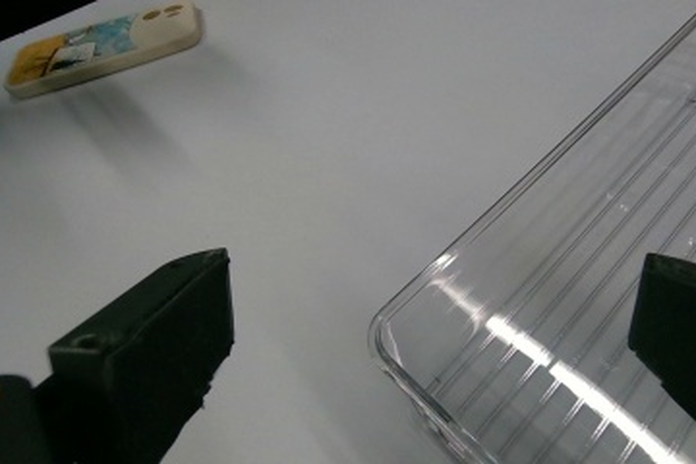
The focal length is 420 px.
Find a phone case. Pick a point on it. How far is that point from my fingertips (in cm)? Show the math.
Where the fingertips would meet: pixel (421, 256), depth: about 11.2 cm
Phone case: pixel (86, 53), depth: about 37.0 cm
Forward = object depth - fingertip depth = 37.0 - 11.2 = 25.8 cm
Right of the fingertips: about -27.7 cm
Down from the fingertips: about -16.5 cm
Distance = sqrt(forward^2 + right^2 + down^2) = sqrt(25.8^2 + (-27.7)^2 + (-16.5)^2) = 41.3 cm
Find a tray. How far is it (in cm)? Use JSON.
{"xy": [669, 178], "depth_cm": 20.8}
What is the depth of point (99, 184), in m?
0.283
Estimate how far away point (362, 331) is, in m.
0.189
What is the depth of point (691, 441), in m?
0.144
